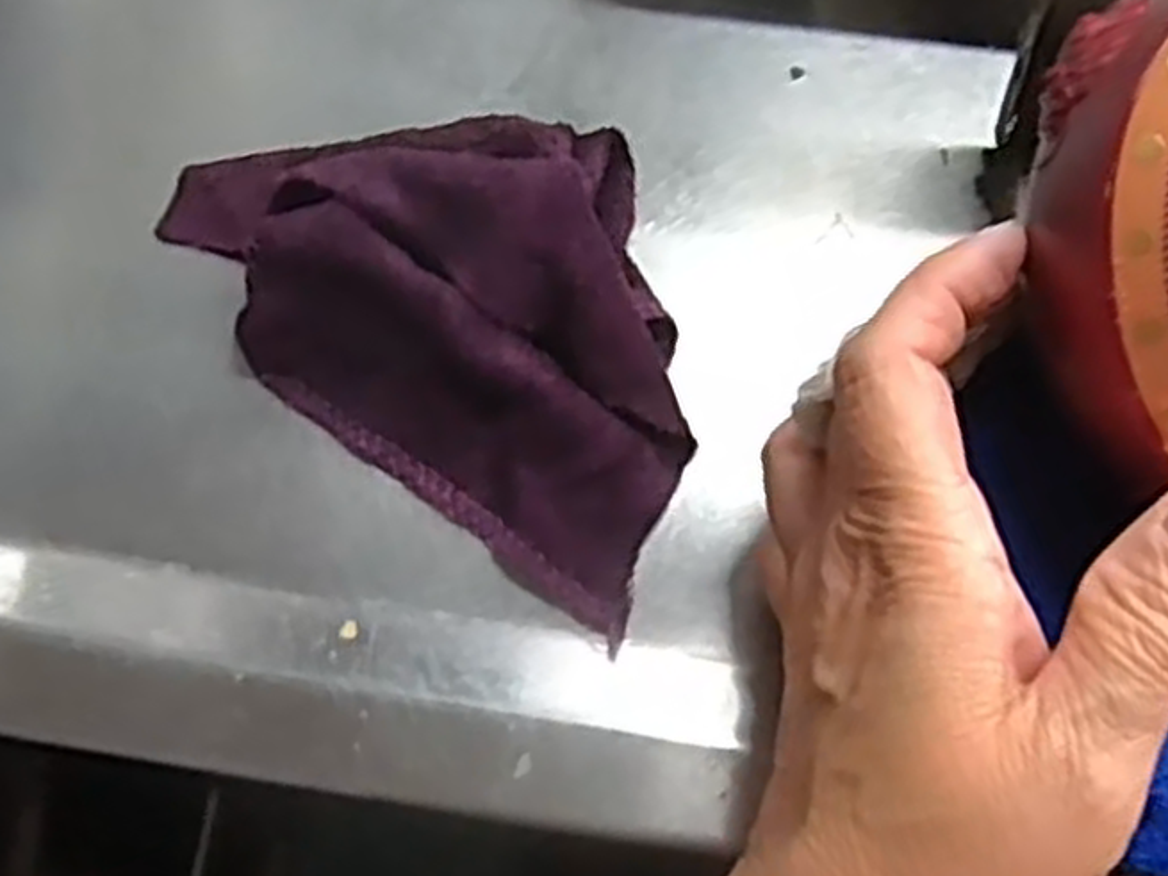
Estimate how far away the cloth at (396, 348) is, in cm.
32.1
